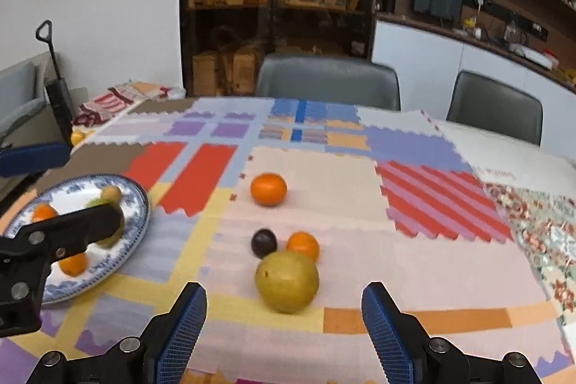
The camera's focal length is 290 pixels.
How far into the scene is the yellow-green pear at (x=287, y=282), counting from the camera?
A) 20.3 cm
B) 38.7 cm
A)
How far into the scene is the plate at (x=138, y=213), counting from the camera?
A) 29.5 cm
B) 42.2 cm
A)
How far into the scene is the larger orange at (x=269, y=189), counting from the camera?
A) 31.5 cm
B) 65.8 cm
A)
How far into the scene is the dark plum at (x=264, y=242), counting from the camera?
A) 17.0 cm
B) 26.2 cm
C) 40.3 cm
B)
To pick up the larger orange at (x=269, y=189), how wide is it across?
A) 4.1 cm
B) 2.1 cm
A)
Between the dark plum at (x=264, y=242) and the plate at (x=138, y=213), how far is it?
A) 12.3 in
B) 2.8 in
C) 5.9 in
C)
